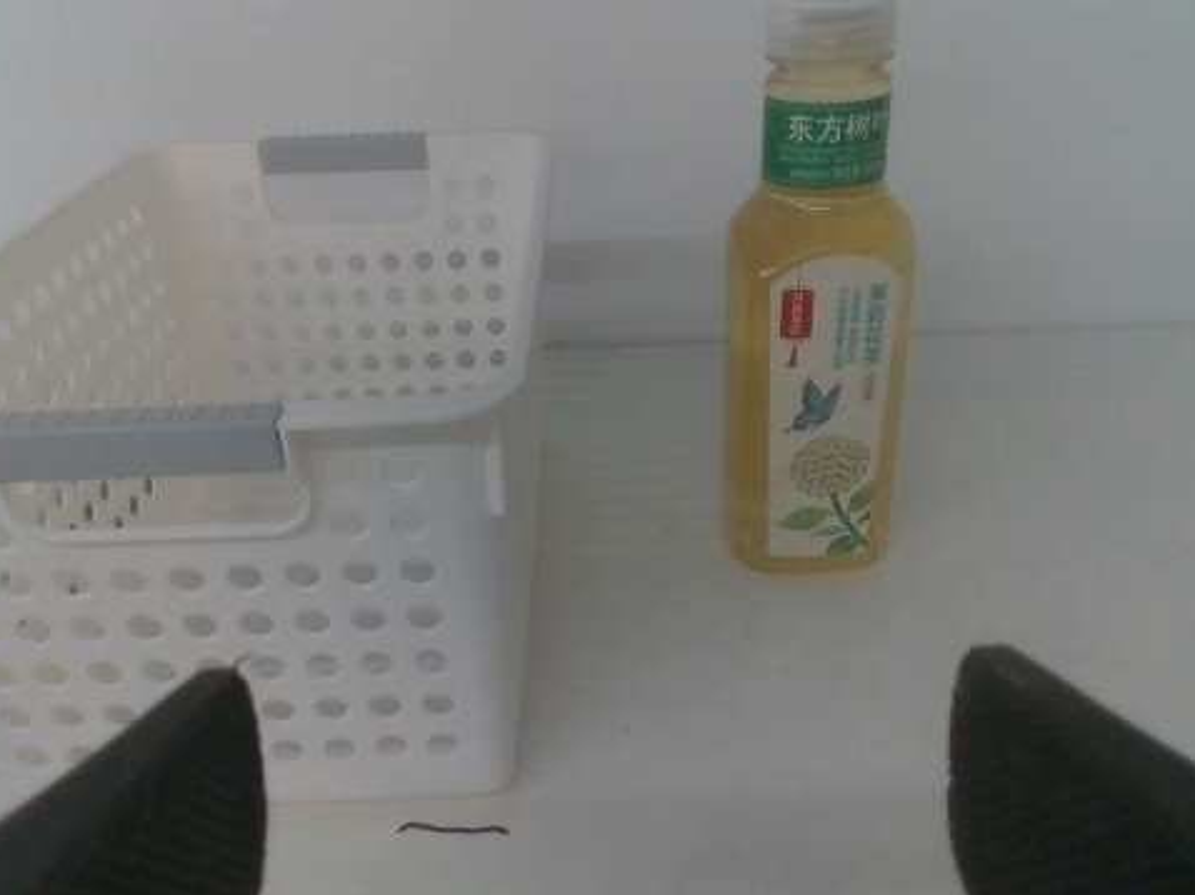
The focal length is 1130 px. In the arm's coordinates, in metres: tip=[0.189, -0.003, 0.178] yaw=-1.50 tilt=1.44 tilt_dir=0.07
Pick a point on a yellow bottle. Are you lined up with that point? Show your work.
Yellow bottle: pixel (826, 298)
Where the gripper would land, going straight down: below the picture
Offset right in the picture ≈ 0.081 m
Offset up in the picture ≈ 0.260 m
Picture right, in the arm's axes = (cos(yaw), sin(yaw)) = (cos(-1.50), sin(-1.50)) = (0.071, -0.997)
Picture up, in the arm's axes = (-sin(yaw), cos(yaw)) = (0.997, 0.071)
Move = offset right × picture right + offset up × picture up = 0.081 × (0.071, -0.997) + 0.260 × (0.997, 0.071) = (0.265, -0.062) m
Goal = tip + move = (0.189, -0.003) + (0.265, -0.062) = (0.454, -0.065) m
Length of the move = √(0.265² + (-0.062)²) = 0.272 m
Lined up (within 0.02 m)? 0.272 ≥ 0.02, so no
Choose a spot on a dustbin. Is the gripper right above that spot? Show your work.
Dustbin: pixel (396, 376)
Where the gripper would land, going straight down: below the picture
Offset right in the picture ≈ -0.088 m
Offset up in the picture ≈ 0.396 m
Picture right, in the arm's axes = (cos(yaw), sin(yaw)) = (cos(-1.50), sin(-1.50)) = (0.071, -0.997)
Picture up, in the arm's axes = (-sin(yaw), cos(yaw)) = (0.997, 0.071)
Move = offset right × picture right + offset up × picture up = -0.088 × (0.071, -0.997) + 0.396 × (0.997, 0.071) = (0.389, 0.116) m
Goal = tip + move = (0.189, -0.003) + (0.389, 0.116) = (0.578, 0.113) m
Length of the move = √(0.389² + 0.116²) = 0.406 m
Lined up (within 0.02 m)? 0.406 ≥ 0.02, so no
